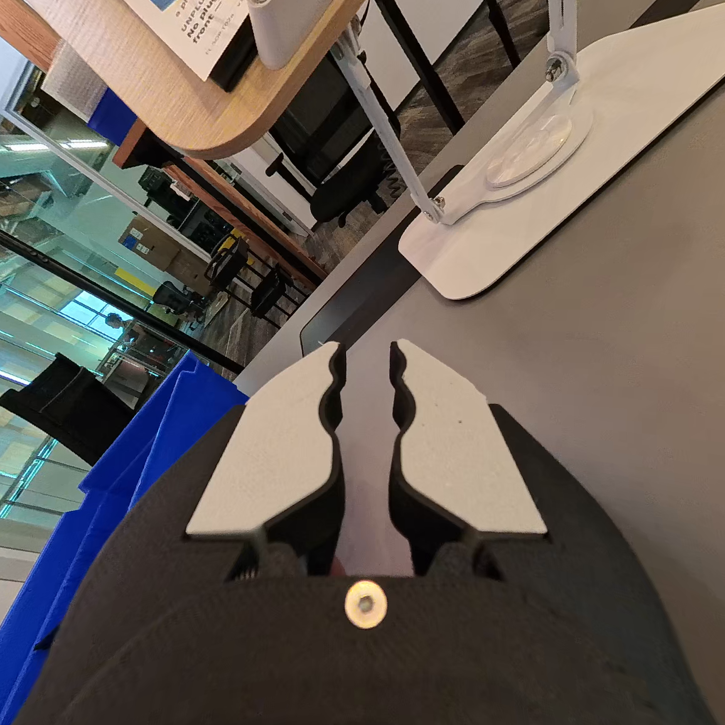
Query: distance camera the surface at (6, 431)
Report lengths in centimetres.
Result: 456.5
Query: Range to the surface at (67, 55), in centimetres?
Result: 100.4
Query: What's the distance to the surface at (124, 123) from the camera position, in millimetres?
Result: 1162
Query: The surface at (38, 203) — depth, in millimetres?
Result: 4462
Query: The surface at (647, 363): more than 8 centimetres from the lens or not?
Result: Yes
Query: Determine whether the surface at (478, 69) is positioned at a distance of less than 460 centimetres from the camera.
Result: Yes
